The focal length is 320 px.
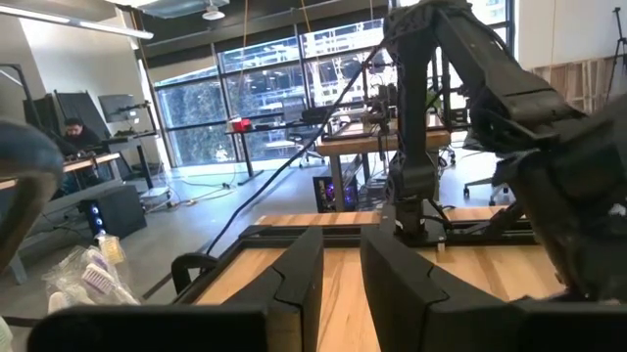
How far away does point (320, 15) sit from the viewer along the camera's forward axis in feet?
13.492

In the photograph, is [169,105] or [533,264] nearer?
[533,264]

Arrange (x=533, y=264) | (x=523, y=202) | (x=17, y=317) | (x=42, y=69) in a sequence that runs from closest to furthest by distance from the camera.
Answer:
(x=523, y=202) → (x=533, y=264) → (x=17, y=317) → (x=42, y=69)

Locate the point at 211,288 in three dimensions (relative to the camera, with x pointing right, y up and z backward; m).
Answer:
(-0.187, -0.198, -0.568)

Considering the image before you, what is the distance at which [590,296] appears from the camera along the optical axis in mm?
264

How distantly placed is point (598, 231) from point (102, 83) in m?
5.314

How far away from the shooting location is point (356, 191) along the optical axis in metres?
2.603

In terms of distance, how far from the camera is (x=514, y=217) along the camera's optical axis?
558mm

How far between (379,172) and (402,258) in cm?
308.8

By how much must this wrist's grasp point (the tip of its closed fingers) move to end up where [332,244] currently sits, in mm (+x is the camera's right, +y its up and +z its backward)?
(25, -117, -548)

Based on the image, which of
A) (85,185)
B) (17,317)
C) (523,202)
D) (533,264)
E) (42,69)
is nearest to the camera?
(523,202)

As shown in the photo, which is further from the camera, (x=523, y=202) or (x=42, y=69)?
(x=42, y=69)

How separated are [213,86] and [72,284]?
487.3 centimetres

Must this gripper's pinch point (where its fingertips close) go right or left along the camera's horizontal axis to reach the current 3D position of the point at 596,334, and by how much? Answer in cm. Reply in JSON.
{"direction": "right", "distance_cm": 2.2}

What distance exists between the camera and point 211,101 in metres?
4.783

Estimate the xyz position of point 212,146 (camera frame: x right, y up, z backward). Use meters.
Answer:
(-1.616, 0.514, -4.955)

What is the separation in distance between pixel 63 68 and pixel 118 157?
1.503 m

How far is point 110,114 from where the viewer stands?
3473 mm

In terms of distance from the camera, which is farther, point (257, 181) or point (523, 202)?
point (257, 181)

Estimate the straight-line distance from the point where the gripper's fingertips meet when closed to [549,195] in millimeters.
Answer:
246

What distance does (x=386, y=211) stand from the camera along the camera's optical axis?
0.726 m

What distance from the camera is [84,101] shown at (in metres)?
3.501

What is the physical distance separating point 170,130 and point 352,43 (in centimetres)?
308.5

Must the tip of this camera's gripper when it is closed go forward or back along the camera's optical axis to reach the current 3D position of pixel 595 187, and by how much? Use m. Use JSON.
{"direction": "forward", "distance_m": 0.121}

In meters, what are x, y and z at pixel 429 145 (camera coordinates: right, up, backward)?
(0.600, 0.178, -1.668)

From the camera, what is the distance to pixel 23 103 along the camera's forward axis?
10.923ft

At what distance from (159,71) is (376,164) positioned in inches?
147.61
